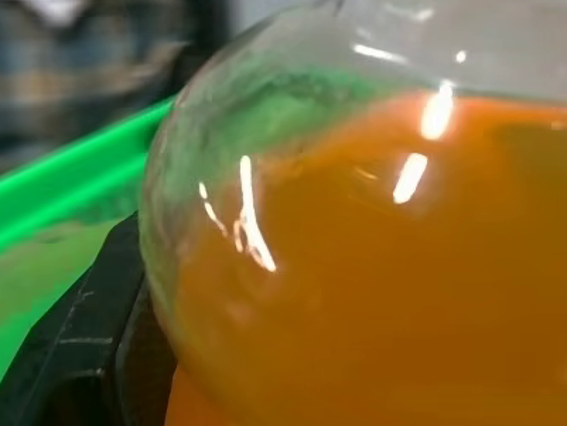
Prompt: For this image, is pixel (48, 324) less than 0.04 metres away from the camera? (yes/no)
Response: No.

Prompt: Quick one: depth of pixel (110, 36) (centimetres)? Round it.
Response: 83 centimetres, roughly.

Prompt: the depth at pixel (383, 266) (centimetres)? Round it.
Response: Roughly 7 centimetres from the viewpoint.

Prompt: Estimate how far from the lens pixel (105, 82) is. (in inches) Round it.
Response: That's 33 inches.

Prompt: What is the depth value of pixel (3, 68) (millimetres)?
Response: About 779 millimetres from the camera.

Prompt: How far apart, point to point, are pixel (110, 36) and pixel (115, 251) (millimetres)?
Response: Close to 841 millimetres.

